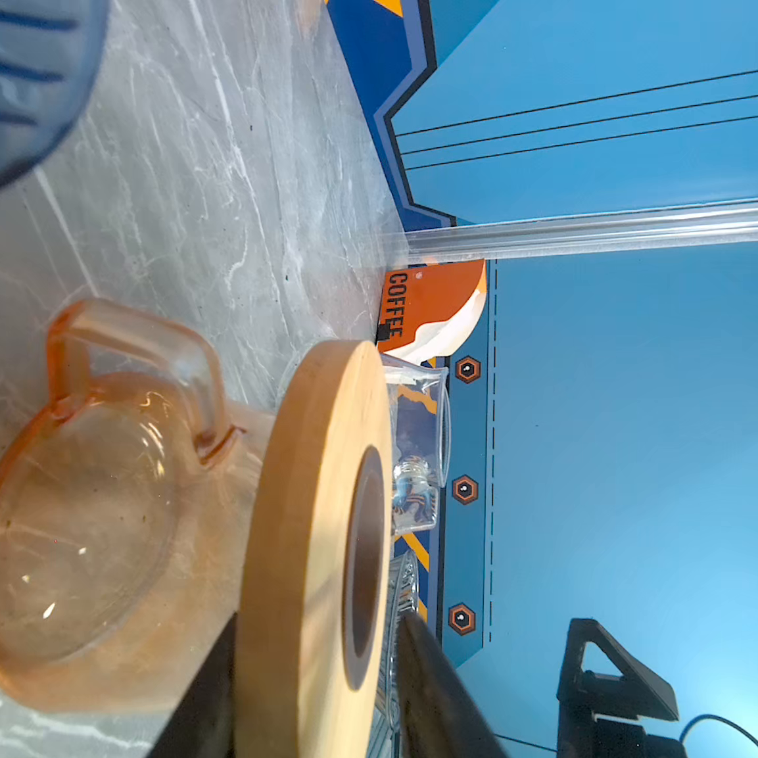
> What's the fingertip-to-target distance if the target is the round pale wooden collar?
~2.4 cm
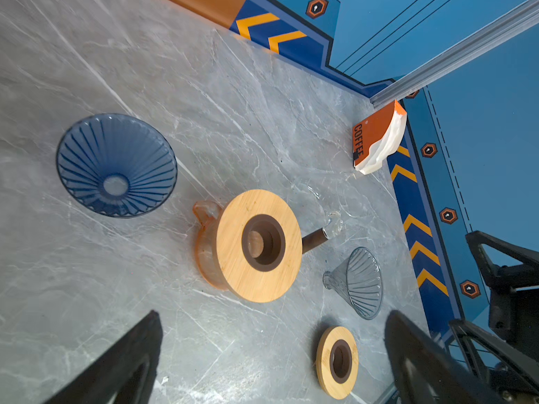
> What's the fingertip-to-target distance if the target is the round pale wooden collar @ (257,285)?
~16.5 cm
